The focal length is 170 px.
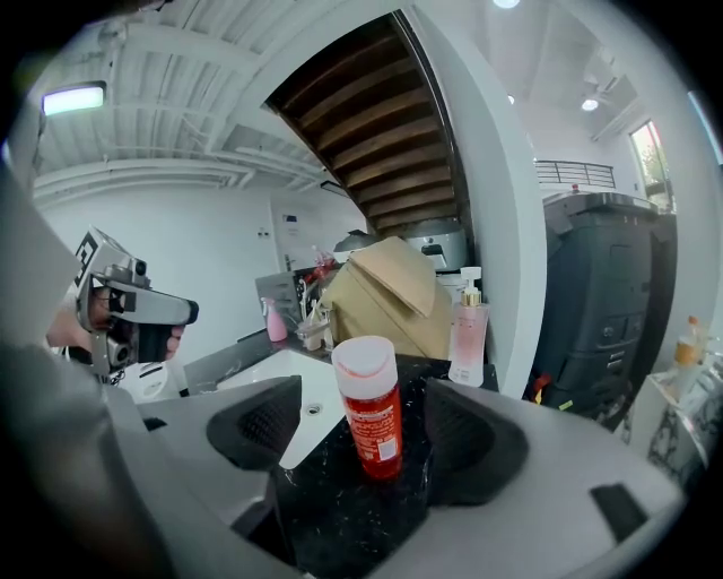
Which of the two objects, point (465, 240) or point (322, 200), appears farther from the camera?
point (322, 200)

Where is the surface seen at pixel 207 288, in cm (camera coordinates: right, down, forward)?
(-191.1, -2.6, 164.3)

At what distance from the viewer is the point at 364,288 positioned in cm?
47.3

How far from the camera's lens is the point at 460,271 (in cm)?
125.0

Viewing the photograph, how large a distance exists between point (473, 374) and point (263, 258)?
8.871 ft

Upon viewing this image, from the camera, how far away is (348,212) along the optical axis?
3.85 meters

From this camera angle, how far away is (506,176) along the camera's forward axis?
416mm

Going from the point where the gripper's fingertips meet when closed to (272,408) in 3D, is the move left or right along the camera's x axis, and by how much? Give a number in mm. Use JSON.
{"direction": "left", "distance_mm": 33}

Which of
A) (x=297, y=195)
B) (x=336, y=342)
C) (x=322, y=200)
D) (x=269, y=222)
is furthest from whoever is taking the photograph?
(x=322, y=200)

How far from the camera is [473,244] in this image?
6.007 feet

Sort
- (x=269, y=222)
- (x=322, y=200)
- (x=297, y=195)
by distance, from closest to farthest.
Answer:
(x=269, y=222) → (x=297, y=195) → (x=322, y=200)

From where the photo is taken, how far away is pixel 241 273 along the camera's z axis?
79.05 inches

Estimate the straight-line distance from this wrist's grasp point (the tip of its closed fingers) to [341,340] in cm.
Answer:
52.8

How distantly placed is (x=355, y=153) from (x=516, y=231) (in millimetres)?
1743

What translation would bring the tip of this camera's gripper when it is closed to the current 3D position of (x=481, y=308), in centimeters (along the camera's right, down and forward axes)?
(22.8, -2.1, 17.3)

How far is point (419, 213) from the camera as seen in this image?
7.108ft

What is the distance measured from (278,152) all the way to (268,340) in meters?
2.53

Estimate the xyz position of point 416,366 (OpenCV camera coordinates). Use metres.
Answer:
(0.142, 0.205, 0.426)

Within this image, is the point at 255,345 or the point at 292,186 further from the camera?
the point at 292,186

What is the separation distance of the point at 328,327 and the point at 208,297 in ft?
6.89

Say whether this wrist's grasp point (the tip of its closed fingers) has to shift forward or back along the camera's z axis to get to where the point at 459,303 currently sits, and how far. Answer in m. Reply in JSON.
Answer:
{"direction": "forward", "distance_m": 0.213}

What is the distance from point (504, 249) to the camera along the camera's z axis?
60.7cm

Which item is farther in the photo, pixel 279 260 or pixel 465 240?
pixel 279 260

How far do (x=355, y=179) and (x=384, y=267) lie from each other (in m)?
1.84

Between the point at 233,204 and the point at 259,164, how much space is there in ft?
2.13

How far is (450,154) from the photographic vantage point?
129.0 centimetres

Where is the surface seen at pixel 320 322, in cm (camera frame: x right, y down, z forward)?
(-14.3, 10.5, 54.4)
